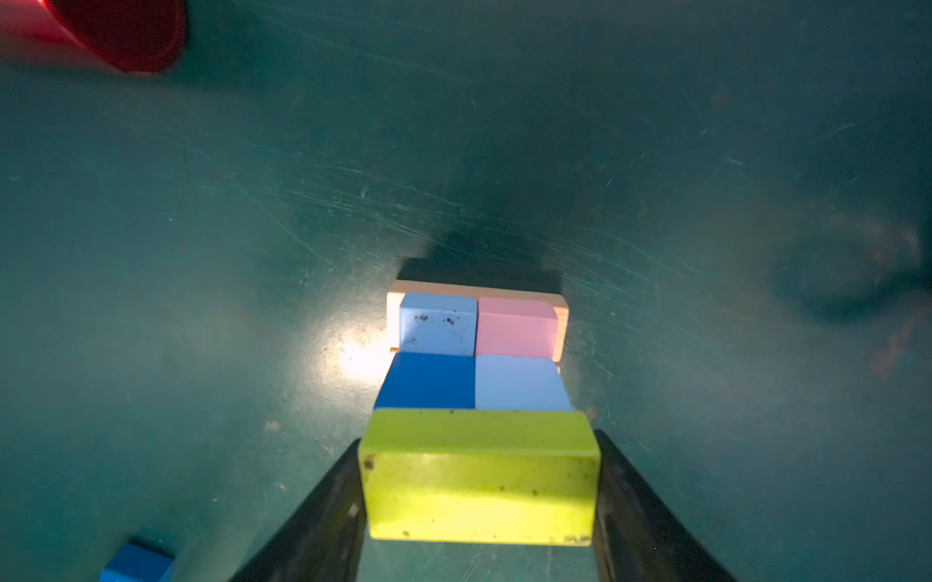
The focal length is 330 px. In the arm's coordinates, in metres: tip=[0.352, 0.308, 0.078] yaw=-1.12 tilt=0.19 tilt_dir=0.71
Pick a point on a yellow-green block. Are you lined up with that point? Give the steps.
Yellow-green block: pixel (479, 479)
Where the gripper would land: (465, 453)
Error right in the picture ≈ 0.004 m
Error up in the picture ≈ 0.005 m (as if seen from straight overhead; perspective puts the point's pixel below the landing spot)
Picture right, in the arm's axes = (cos(yaw), sin(yaw)) = (cos(-1.12), sin(-1.12)) = (0.436, -0.900)
Picture up, in the arm's axes = (-sin(yaw), cos(yaw)) = (0.900, 0.436)
Move = error right × picture right + error up × picture up = 0.004 × (0.436, -0.900) + 0.005 × (0.900, 0.436) = (0.006, -0.001) m
Target = tip + move = (0.352, 0.308) + (0.006, -0.001) = (0.358, 0.307) m
Length of the move = √(0.006² + (-0.001)²) = 0.006 m
Lined up (within 0.02 m)? 0.006 < 0.02, so yes
